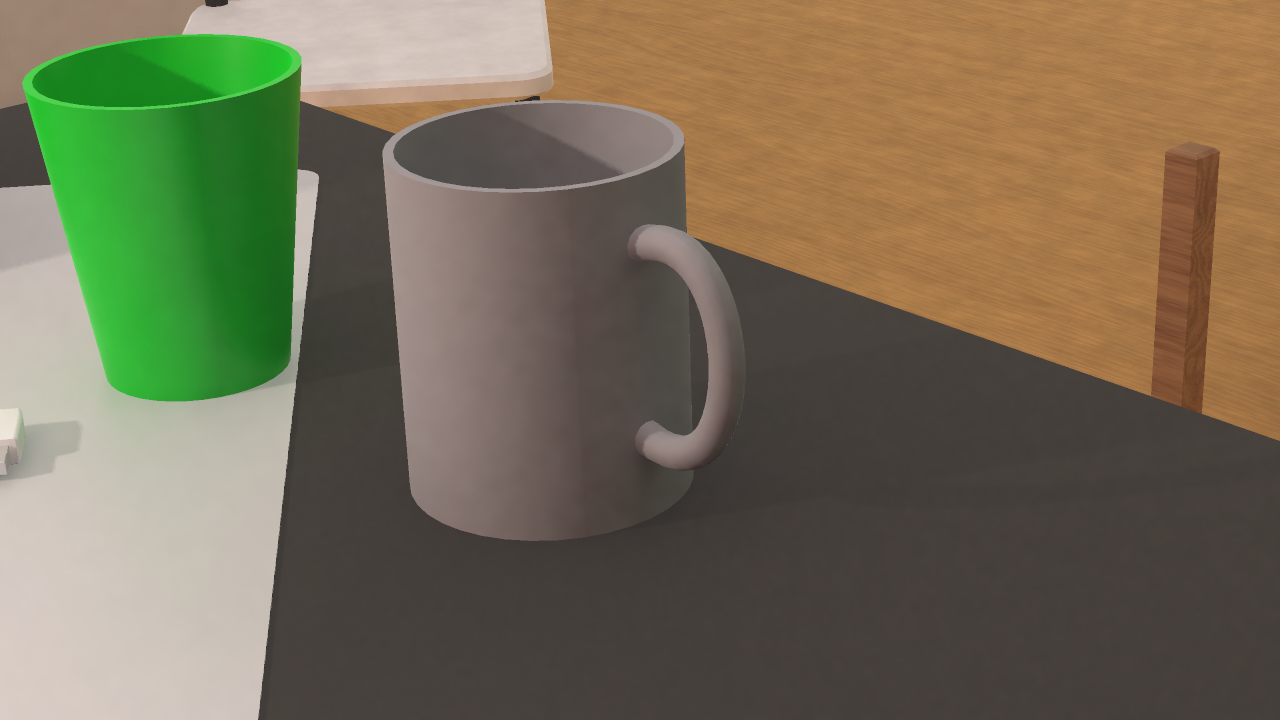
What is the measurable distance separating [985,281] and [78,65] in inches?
97.10

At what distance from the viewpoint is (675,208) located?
630 millimetres

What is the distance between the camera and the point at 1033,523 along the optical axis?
2.102 feet

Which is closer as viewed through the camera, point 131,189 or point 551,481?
point 551,481

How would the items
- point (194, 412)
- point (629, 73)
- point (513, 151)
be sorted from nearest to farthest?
point (513, 151)
point (194, 412)
point (629, 73)

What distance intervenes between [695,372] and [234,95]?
0.175 metres

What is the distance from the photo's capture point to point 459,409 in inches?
24.90

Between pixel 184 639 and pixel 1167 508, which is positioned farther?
pixel 1167 508

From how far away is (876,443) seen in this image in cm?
69.3

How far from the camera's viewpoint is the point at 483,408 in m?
0.628

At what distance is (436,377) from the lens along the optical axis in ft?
2.080

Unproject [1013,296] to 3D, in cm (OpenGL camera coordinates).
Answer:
(50.8, 8.6, -307.0)

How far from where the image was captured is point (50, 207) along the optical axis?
0.926 m

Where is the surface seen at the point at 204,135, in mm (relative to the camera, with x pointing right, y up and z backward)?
(-134, 69, -695)

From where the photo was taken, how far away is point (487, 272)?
24.06 inches

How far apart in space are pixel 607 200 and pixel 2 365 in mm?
270

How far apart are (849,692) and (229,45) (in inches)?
13.22
